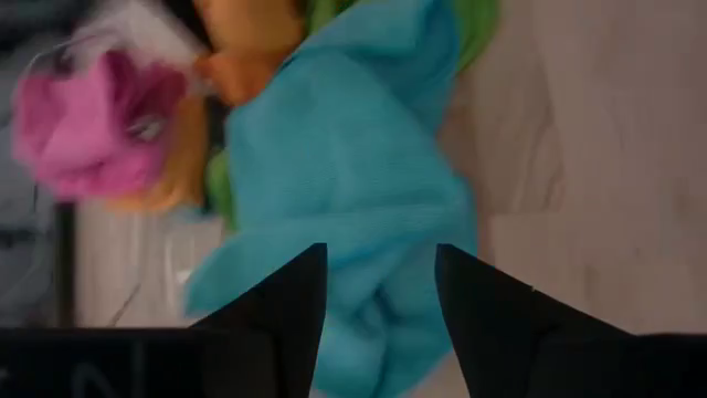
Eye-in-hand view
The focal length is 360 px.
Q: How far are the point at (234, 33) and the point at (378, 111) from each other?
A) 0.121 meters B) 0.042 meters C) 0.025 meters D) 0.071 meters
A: A) 0.121 meters
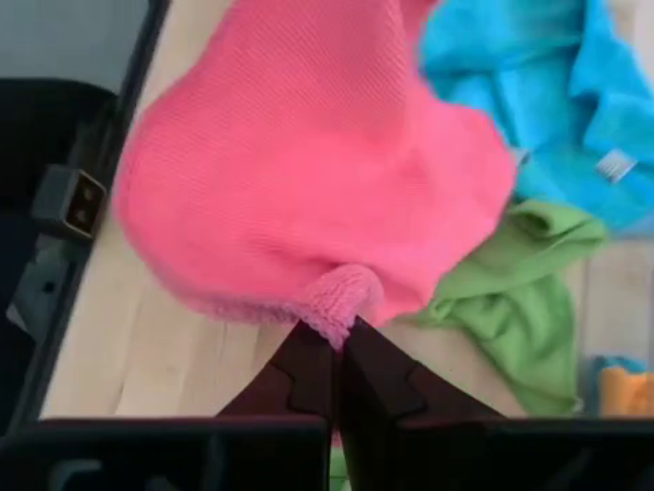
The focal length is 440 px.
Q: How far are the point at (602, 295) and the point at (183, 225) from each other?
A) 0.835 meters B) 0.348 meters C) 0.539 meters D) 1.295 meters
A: B) 0.348 meters
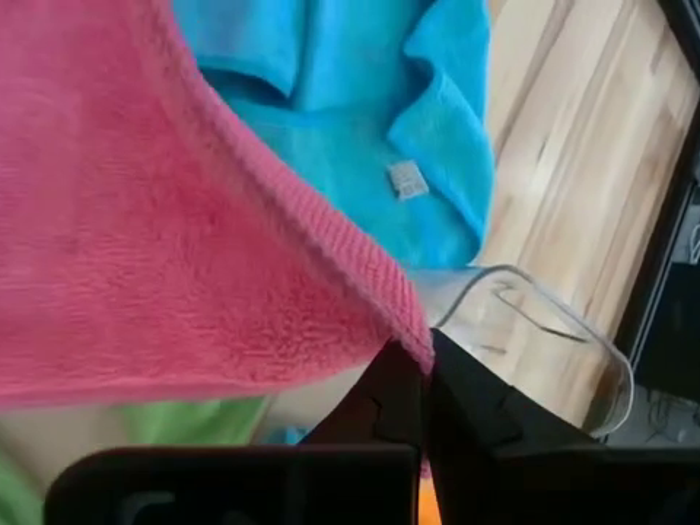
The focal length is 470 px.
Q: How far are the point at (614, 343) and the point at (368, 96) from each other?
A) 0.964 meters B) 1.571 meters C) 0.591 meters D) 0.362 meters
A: D) 0.362 meters
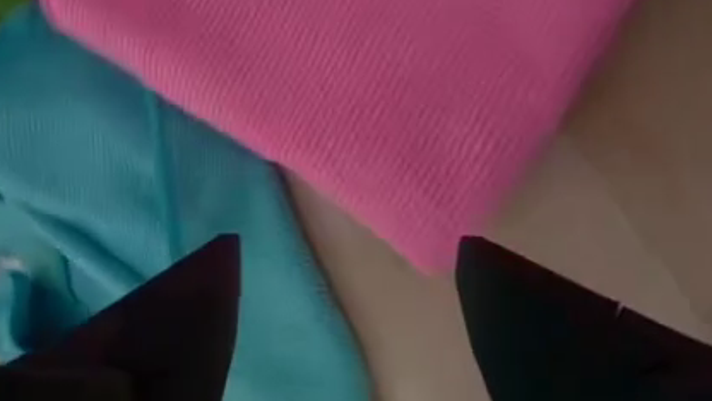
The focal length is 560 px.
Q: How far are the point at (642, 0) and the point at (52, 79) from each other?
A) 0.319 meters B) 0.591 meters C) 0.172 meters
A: C) 0.172 meters
